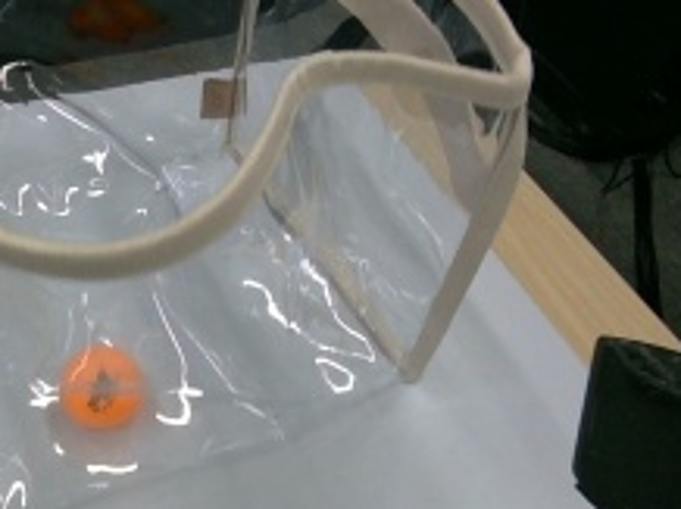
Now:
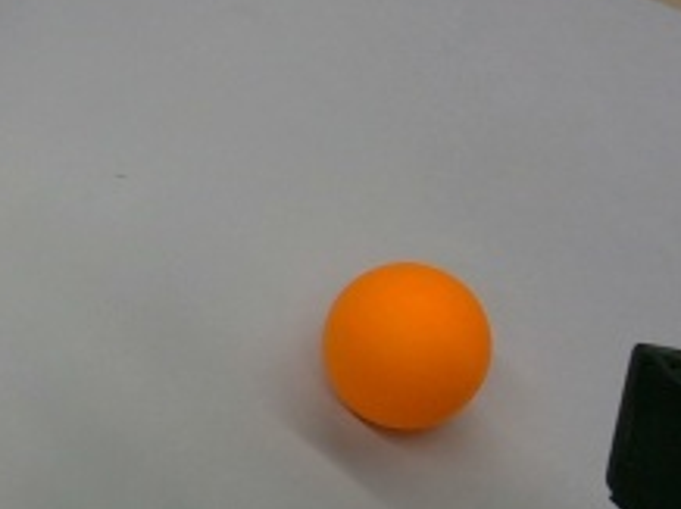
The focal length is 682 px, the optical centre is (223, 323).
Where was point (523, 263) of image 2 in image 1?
out of view
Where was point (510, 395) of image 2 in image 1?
out of view
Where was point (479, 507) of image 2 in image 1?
out of view
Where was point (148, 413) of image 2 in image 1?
out of view
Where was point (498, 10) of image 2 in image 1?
out of view
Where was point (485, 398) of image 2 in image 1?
out of view
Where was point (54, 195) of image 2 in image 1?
out of view
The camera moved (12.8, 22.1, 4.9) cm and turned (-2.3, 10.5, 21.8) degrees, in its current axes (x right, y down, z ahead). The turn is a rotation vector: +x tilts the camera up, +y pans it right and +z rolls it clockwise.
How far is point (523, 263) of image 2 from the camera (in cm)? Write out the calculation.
Same point in image 1: out of view, so can't triangulate
Depth ~ 21.1 cm
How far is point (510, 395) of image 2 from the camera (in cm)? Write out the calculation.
Same point in image 1: out of view, so can't triangulate
Depth ~ 18.4 cm
